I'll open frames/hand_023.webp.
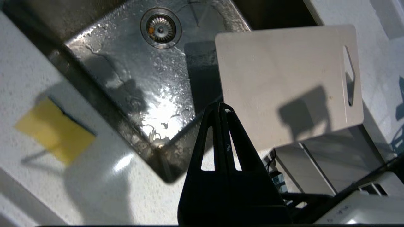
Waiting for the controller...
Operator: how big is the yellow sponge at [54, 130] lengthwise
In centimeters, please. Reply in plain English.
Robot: Probably 9.6 centimeters.
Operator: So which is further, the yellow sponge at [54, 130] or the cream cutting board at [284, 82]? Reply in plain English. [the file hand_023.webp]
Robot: The cream cutting board is deeper.
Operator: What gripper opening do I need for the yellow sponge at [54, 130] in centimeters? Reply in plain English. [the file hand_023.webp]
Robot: Roughly 5.7 centimeters.
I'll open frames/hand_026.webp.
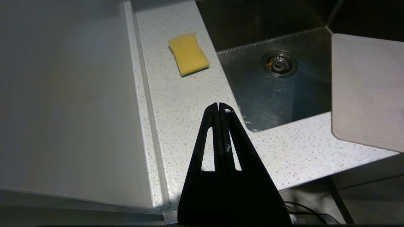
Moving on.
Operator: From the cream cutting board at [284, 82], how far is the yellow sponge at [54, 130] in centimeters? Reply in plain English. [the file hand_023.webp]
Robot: Approximately 44.6 centimeters.
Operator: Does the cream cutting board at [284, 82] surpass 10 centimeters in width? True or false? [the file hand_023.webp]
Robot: True
